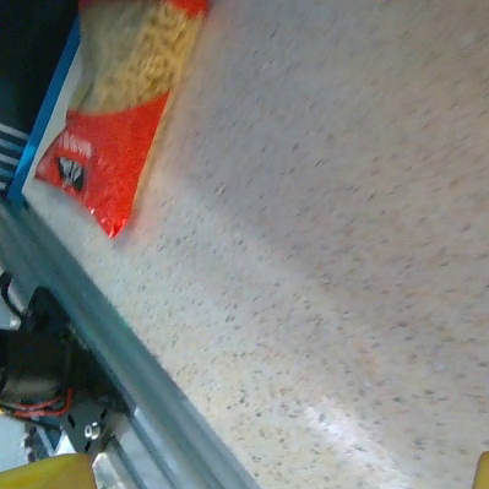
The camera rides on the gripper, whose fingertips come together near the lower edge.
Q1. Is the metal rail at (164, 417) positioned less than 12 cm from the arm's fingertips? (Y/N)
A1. N

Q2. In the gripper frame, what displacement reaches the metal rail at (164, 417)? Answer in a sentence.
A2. Move the gripper 8.7 cm to the left, 16.9 cm down and 21.8 cm forward.

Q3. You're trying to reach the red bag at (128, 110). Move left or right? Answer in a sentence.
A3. I'm going with left.

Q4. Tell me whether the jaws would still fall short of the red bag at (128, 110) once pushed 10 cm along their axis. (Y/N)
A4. Y

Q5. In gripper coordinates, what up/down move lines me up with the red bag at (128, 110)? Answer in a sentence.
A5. The TCP, moving up or down in the end effector's frame to center on the red bag at (128, 110), needs to go 3.8 cm up.

